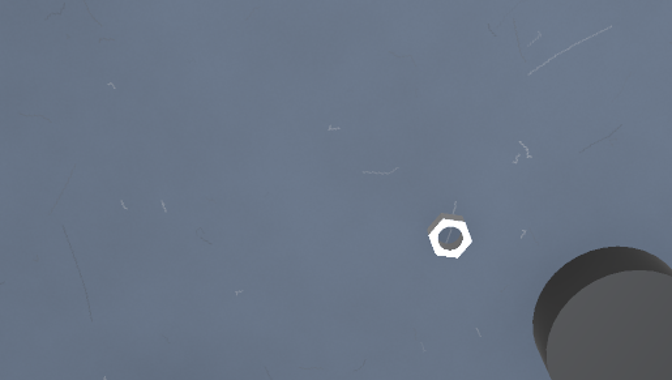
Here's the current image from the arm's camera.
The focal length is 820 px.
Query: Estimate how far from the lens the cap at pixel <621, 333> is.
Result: 263 millimetres
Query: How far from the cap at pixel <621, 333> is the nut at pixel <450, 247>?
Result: 63 millimetres
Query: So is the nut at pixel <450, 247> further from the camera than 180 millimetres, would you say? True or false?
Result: true
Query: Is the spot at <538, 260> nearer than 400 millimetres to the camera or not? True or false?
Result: true
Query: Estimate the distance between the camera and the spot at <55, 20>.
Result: 262 millimetres
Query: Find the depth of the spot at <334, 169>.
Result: 273 millimetres
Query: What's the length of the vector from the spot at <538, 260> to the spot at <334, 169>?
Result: 77 millimetres
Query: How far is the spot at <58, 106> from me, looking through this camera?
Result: 269 millimetres
